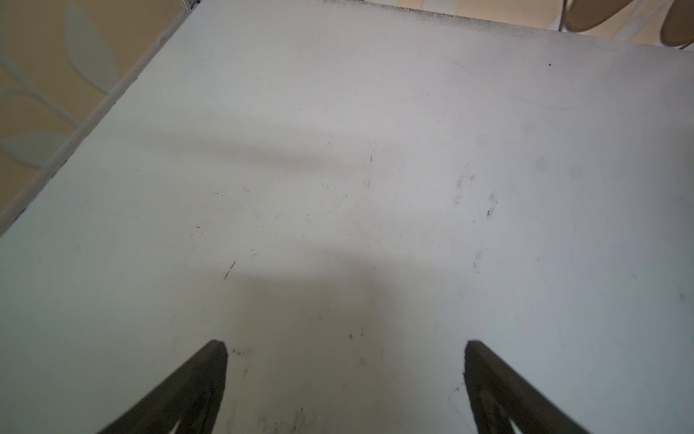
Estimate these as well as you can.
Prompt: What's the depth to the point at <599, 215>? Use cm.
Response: It's 18.3 cm away.

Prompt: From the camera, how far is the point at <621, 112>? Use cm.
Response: It's roughly 24.0 cm from the lens.

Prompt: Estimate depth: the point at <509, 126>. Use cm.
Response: 22.2 cm from the camera.

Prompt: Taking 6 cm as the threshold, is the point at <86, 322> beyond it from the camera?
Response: Yes.

